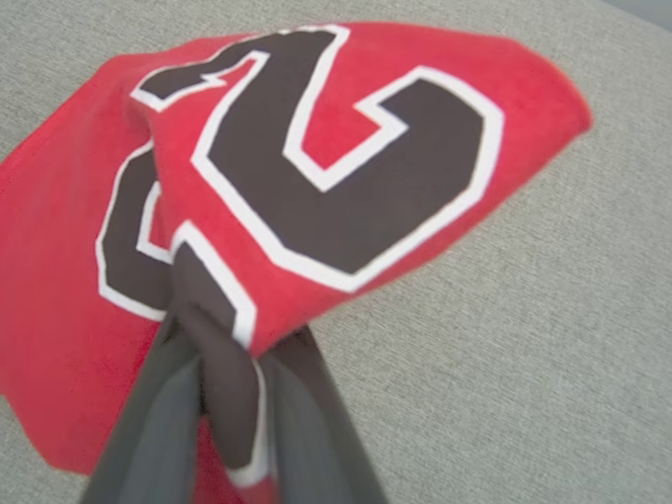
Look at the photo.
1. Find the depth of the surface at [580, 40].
Along the camera's viewing axis, the surface at [580, 40] is 14.0 inches out.
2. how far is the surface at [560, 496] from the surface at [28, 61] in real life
The Euclidean distance from the surface at [28, 61] to the surface at [560, 496] measures 13.4 inches.
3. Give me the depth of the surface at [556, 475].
The surface at [556, 475] lies at roughly 10.1 inches from the camera.
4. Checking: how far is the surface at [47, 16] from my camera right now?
The distance between the lens and the surface at [47, 16] is 9.7 inches.
